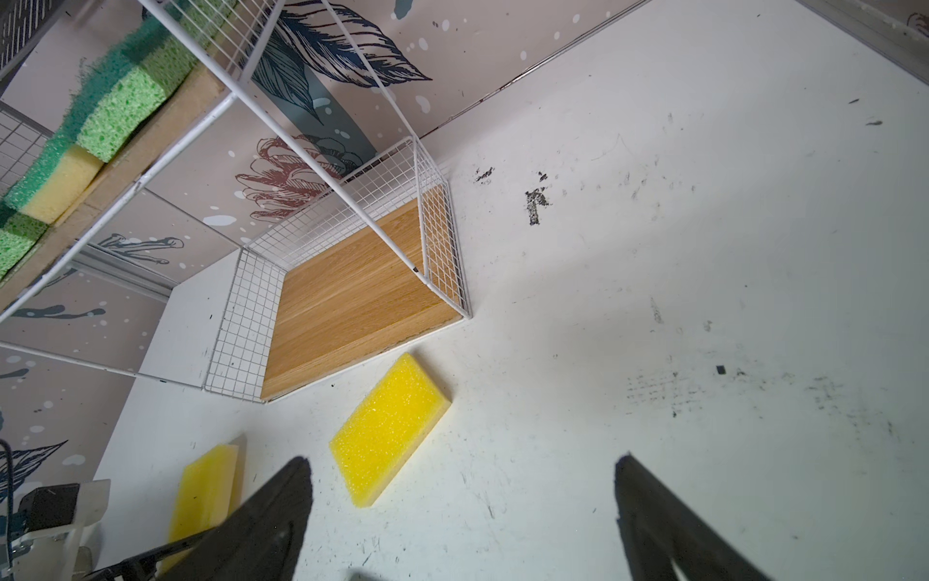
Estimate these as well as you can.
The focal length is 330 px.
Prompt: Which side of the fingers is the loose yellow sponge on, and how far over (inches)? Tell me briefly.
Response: For the loose yellow sponge: 2.5 in left.

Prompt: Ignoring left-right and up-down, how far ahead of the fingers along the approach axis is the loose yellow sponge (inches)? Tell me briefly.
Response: About 5.9 in along the axis.

